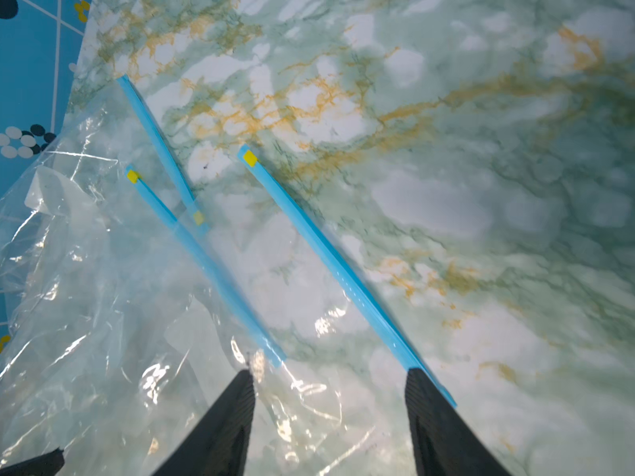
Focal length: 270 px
[INFO] closer: pixel <487, 344> or pixel <72, 88>: pixel <487, 344>
[INFO] pixel <253, 259> distance from viewpoint (inches): 10.0
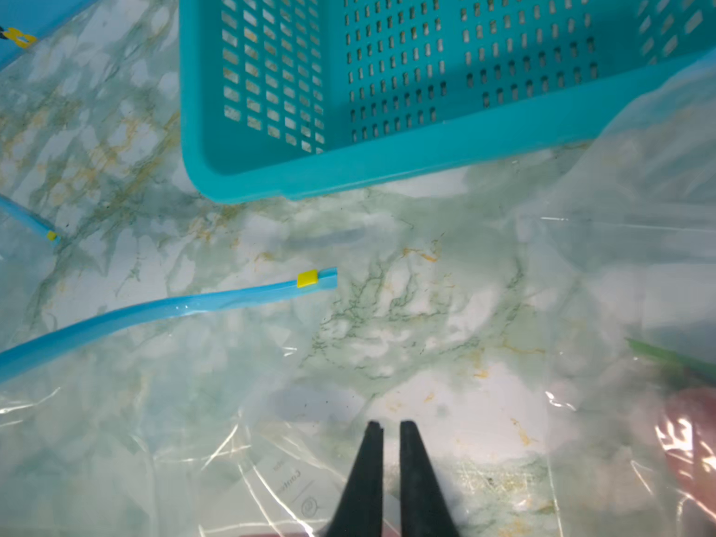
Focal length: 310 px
[INFO] closer: pixel <489, 379> or pixel <322, 66>: pixel <489, 379>
[INFO] pixel <661, 284> distance from viewpoint (inches): 6.3
